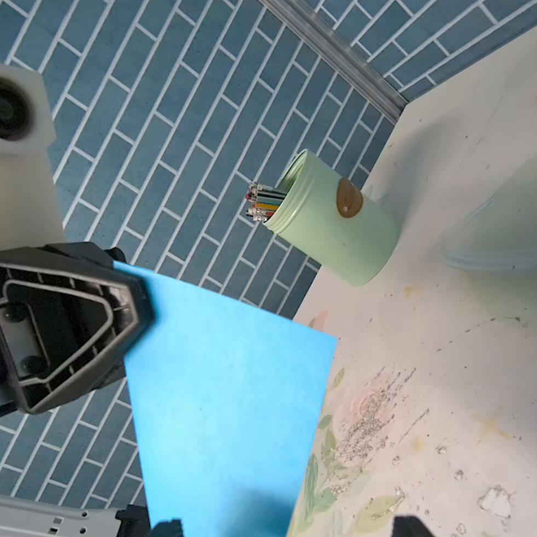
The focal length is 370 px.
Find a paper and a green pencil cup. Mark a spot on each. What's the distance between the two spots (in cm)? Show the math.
Paper: pixel (225, 369), depth: about 12.3 cm
Green pencil cup: pixel (328, 220), depth: about 46.0 cm
Gap across the image: about 15.6 cm
Depth gap = 46.0 - 12.3 = 33.7 cm
Distance = sqrt(gap across the image^2 + depth gap^2) = sqrt(15.6^2 + 33.7^2) = 37.1 cm
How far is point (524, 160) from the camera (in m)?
0.356
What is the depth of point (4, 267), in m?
0.134
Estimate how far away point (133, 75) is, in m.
0.614
